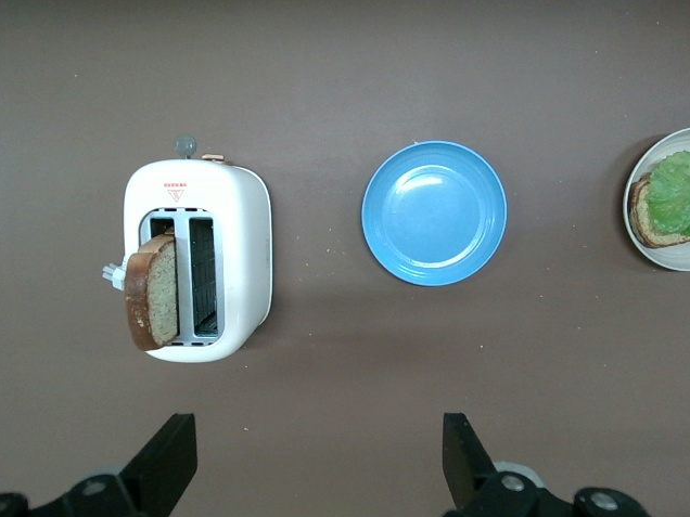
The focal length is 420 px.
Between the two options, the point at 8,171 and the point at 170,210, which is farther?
the point at 8,171

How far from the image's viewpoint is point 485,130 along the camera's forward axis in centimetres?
58.4

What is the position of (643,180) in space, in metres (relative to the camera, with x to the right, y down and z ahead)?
(0.410, -0.107, 0.571)

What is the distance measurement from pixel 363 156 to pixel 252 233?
20.5cm

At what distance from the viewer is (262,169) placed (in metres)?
0.592

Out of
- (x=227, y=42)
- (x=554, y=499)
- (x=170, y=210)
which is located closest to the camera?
(x=554, y=499)

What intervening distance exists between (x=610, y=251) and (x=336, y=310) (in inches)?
16.06

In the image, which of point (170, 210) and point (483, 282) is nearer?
point (170, 210)

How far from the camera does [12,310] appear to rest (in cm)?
62.0

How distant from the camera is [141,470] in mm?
113

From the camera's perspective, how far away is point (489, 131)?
23.01 inches

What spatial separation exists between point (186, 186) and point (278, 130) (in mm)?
197

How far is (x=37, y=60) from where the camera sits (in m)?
0.574

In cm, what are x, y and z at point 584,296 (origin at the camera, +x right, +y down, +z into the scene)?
(35.3, 5.6, 61.4)

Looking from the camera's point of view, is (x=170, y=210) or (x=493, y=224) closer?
(x=170, y=210)

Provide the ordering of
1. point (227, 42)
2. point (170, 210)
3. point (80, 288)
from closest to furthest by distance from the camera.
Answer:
point (170, 210) → point (227, 42) → point (80, 288)

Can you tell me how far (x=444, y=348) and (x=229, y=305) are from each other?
0.335 meters

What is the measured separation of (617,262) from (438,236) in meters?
0.269

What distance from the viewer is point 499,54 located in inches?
22.47

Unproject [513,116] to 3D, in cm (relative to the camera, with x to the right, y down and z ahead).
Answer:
(23.4, -19.7, 58.1)

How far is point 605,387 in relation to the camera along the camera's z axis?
2.072ft

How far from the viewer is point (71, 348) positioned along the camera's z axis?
0.627 meters

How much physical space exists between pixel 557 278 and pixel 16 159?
79.1cm
